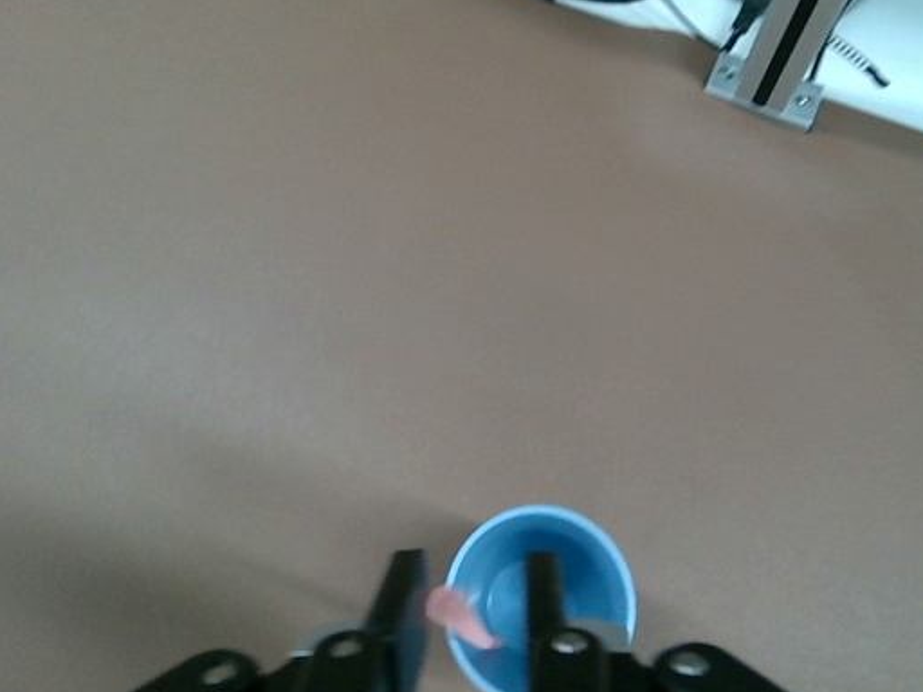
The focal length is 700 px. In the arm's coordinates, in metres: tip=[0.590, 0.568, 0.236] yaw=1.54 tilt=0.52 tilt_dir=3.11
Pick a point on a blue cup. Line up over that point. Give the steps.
Blue cup: at (489, 566)
Going straight down, the gripper lands at: (497, 610)
Gap right in the image ≈ -0.004 m
Gap up in the image ≈ 0.020 m
Image right, in the arm's axes = (cos(yaw), sin(yaw)) = (cos(1.54), sin(1.54)) = (0.031, 1.000)
Image up, in the arm's axes = (-sin(yaw), cos(yaw)) = (-1.000, 0.031)
Move = gap right × image right + gap up × image up = -0.004 × (0.031, 1.000) + 0.020 × (-1.000, 0.031) = (-0.020, -0.003) m
Target = tip + move = (0.590, 0.568) + (-0.020, -0.003) = (0.570, 0.565) m
Length of the move = √((-0.020)² + (-0.003)²) = 0.02022 m
Lined up before moving (within 0.02 m)? 0.02022 ≥ 0.02, so no
